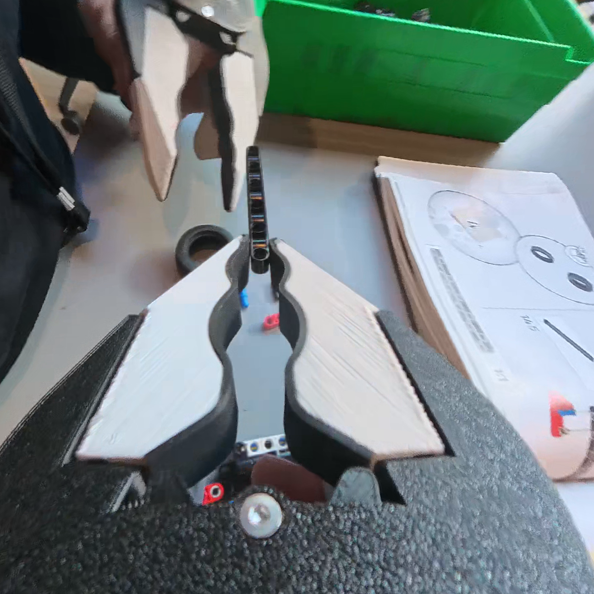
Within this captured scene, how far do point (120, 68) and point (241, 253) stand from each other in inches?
8.42

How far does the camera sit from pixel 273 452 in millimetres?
206

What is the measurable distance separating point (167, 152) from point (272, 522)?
191 millimetres

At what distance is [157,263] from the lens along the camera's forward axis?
0.849 feet

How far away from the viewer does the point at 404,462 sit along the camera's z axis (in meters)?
0.066

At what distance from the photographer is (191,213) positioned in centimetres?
28.4

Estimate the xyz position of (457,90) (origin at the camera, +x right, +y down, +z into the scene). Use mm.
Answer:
(142, -187, 340)

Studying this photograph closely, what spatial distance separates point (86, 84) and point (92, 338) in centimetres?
146.5

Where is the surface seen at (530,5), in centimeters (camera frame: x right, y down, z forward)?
(23.7, -30.2, 39.1)

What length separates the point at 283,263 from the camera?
0.397 ft

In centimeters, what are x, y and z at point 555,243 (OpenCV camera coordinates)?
(21.7, -4.7, 33.6)

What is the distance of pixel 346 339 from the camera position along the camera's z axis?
0.295 ft

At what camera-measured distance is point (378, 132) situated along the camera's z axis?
374 mm

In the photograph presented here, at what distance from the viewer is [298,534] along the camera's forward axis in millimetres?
52

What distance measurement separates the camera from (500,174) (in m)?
0.376

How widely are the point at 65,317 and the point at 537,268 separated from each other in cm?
34.9
